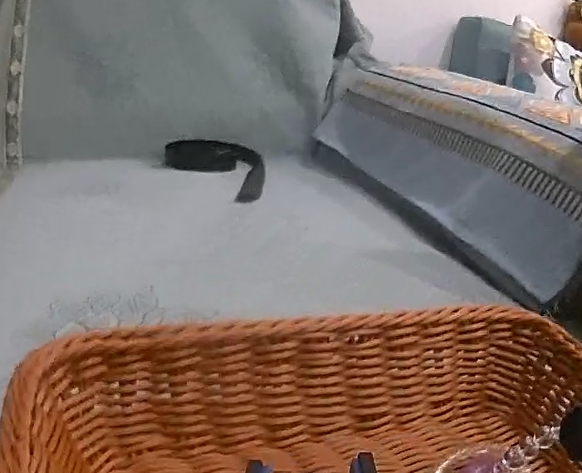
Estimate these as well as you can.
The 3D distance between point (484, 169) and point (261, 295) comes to 37 cm.
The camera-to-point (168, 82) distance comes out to 100 cm.
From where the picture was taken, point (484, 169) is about 63 cm away.
